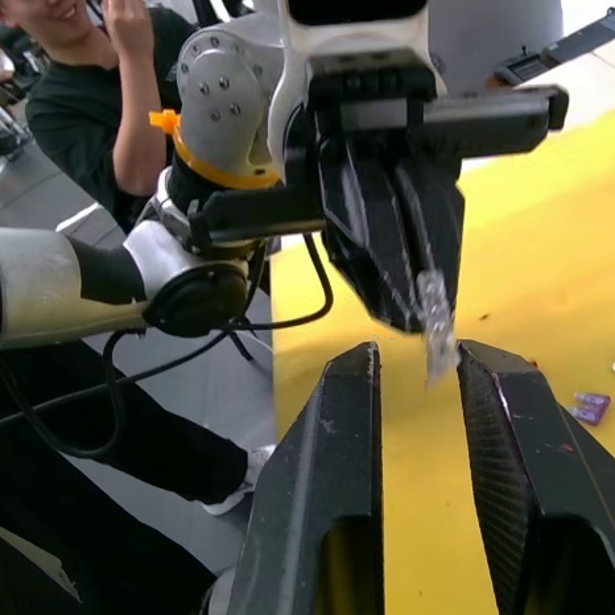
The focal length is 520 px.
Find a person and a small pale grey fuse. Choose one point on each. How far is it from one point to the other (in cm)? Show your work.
Person: pixel (82, 79), depth ≈ 96.0 cm
Small pale grey fuse: pixel (436, 323), depth ≈ 9.6 cm
Difference in the image plane ≈ 71.9 cm
Depth difference = 96.0 − 9.6 = 86.4 cm
Total distance = √(difference in the image plane² + depth difference²) = √(71.9² + 86.4²) = 112.4 cm
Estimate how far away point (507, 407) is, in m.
0.070
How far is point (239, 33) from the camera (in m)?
0.222
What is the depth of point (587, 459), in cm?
6.4
